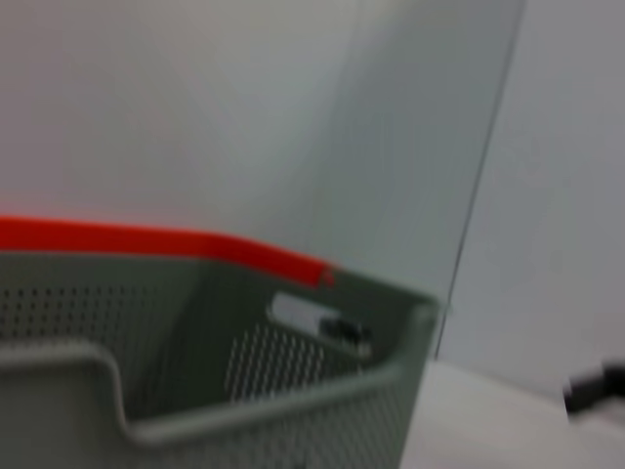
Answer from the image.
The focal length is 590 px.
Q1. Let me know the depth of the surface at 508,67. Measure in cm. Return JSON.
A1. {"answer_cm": 92.1}

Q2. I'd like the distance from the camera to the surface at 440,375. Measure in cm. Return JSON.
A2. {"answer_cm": 90.9}

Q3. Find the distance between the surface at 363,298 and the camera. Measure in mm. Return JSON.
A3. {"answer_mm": 464}

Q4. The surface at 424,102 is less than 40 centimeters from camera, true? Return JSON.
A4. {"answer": false}

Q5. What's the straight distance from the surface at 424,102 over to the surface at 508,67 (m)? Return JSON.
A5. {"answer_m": 0.231}

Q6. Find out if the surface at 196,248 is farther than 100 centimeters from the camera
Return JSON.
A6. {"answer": false}

